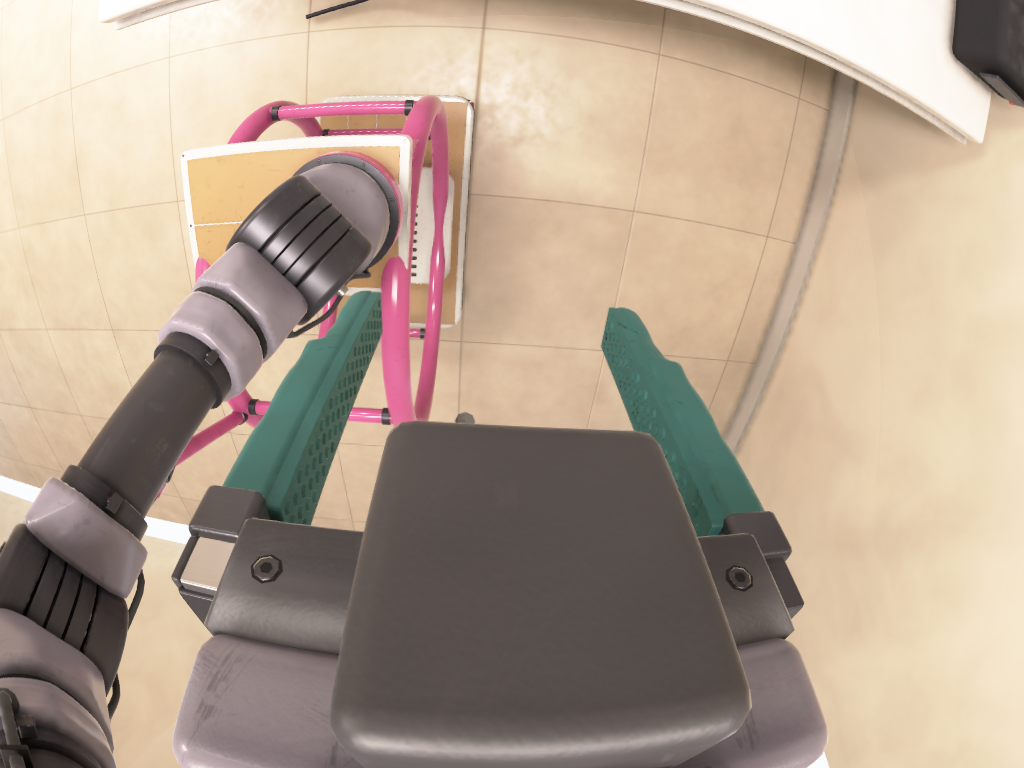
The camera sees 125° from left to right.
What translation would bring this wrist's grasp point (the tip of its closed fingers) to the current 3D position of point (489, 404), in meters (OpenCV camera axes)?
(-0.094, 0.114, 1.912)

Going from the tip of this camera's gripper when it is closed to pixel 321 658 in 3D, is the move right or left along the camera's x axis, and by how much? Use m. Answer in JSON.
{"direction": "left", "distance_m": 0.016}

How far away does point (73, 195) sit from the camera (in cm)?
133.8

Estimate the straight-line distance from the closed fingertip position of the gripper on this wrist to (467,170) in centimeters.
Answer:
133.9

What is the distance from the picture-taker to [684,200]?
158.6 centimetres

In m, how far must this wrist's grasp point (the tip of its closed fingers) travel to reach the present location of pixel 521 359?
1.79

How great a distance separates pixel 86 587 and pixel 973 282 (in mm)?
1732

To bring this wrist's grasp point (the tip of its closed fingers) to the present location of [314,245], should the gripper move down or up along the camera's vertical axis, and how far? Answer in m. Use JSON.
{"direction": "up", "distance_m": 0.113}

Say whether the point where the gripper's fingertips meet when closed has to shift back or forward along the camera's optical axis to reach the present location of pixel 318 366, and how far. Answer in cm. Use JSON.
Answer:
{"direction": "back", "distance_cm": 5.3}

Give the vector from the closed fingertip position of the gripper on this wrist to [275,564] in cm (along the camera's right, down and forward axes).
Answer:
(-2.6, 4.8, -11.2)

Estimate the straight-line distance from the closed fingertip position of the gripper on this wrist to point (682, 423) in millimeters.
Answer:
82

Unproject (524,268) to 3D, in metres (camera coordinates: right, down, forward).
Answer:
(0.047, -0.434, 1.728)

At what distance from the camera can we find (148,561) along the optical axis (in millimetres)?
2487

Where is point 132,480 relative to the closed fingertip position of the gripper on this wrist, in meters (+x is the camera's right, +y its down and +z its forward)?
(-0.259, 0.091, 0.081)

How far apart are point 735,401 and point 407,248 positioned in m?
1.96

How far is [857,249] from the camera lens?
1328mm

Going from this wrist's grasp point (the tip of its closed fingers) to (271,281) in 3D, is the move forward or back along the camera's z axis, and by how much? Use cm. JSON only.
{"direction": "forward", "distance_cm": 22.6}

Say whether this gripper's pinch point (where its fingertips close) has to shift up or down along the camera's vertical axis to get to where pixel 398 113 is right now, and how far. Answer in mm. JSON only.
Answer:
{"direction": "up", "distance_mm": 497}

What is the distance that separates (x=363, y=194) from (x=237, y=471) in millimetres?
538

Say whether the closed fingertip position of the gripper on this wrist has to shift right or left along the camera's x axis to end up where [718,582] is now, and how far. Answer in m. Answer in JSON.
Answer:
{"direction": "right", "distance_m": 0.036}
